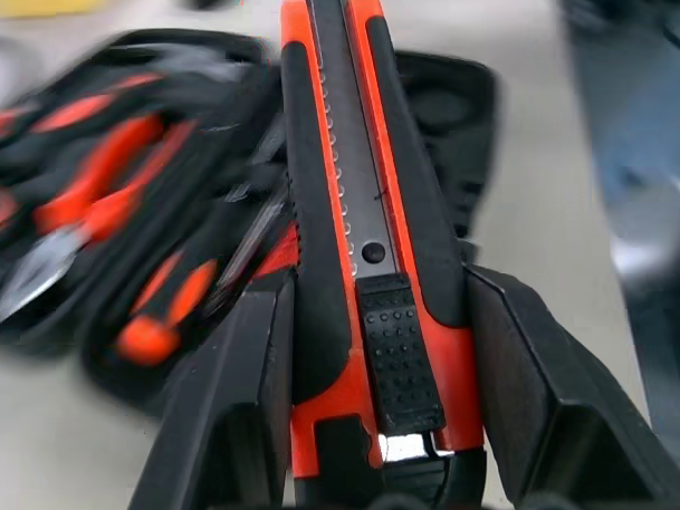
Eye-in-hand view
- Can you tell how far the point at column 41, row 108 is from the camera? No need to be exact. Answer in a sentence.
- From the lens, the point at column 41, row 108 is about 28 cm away.
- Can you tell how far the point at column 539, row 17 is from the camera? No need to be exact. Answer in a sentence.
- From the lens, the point at column 539, row 17 is about 34 cm away.
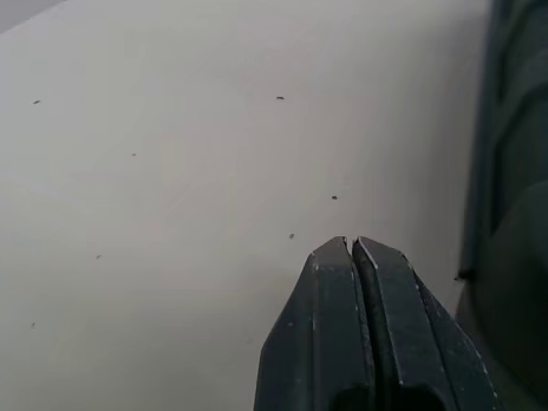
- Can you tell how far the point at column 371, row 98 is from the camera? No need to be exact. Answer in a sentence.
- From the lens, the point at column 371, row 98 is about 20 cm away.
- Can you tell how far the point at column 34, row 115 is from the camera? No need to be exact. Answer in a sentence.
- From the lens, the point at column 34, row 115 is about 19 cm away.
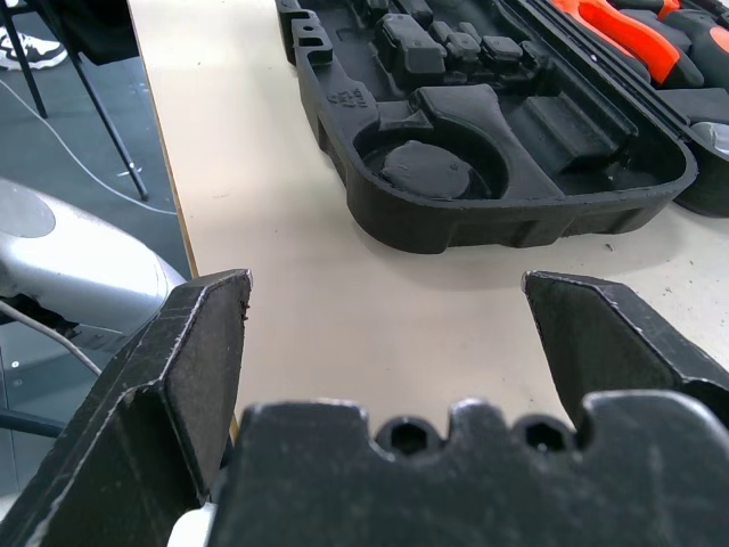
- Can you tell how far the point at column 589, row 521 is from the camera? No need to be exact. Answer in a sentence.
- From the lens, the point at column 589, row 521 is about 4 cm away.
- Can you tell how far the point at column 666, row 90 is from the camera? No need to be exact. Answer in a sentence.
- From the lens, the point at column 666, row 90 is about 23 cm away.
